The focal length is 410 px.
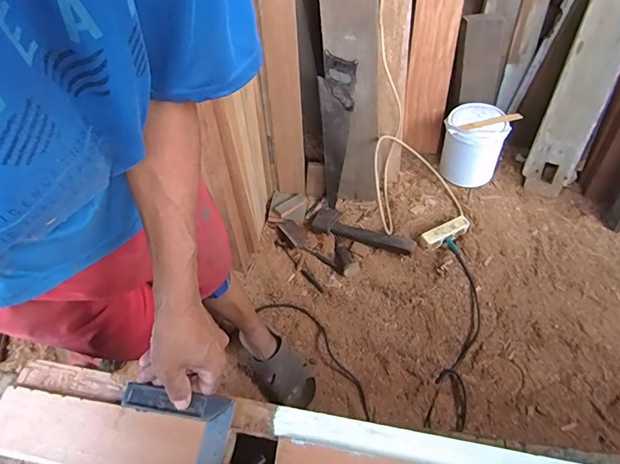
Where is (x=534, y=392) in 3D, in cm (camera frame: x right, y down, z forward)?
(57.8, 41.3, 104.9)

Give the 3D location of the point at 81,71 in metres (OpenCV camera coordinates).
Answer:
(-0.142, -0.100, 0.258)

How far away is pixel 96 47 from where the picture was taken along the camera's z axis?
9.53 inches

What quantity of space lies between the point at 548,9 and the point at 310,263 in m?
1.092

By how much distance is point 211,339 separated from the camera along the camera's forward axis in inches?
17.61

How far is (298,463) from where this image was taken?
0.430 m

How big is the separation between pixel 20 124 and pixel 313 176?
1093 mm

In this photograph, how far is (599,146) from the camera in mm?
1213

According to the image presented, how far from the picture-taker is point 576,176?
1254mm

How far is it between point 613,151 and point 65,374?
4.689 ft

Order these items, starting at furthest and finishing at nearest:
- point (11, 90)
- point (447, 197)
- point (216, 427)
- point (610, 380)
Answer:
point (447, 197) > point (610, 380) > point (216, 427) > point (11, 90)

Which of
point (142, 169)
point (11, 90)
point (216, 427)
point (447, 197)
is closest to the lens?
point (11, 90)

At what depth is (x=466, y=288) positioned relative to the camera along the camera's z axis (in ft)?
3.729

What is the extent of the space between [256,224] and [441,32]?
759 millimetres

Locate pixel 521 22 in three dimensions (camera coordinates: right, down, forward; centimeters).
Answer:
(68.0, -67.3, 129.7)

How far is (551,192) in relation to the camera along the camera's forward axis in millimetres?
1280

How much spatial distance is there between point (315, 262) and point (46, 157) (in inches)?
38.09

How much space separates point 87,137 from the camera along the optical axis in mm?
309

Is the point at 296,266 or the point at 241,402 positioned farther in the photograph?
the point at 296,266

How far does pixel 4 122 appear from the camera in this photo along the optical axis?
0.746 feet

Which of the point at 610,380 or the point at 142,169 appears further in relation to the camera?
the point at 610,380

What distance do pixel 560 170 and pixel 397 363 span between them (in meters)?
0.764

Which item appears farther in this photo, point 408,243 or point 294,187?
point 294,187
